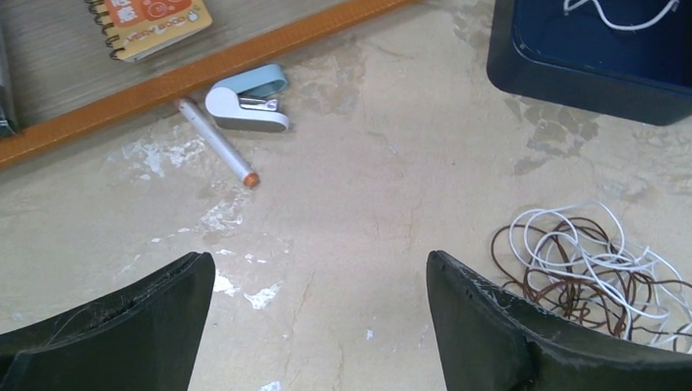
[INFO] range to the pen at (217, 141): 34.0 cm
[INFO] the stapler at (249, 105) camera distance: 33.6 cm
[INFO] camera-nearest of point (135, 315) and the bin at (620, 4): Point (135, 315)
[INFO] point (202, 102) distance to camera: 35.3 cm
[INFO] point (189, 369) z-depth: 12.5 cm
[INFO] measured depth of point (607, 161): 37.1 cm
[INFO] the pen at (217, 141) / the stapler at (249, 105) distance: 3.9 cm
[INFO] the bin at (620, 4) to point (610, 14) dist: 1.6 cm
